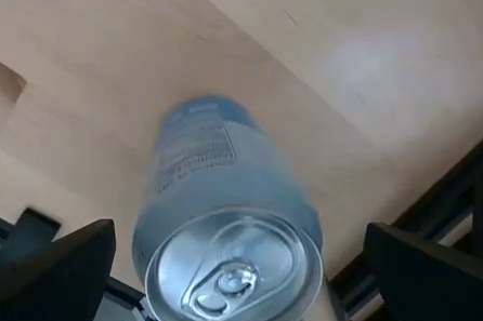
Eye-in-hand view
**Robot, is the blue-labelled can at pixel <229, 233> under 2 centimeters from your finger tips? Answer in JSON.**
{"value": true}

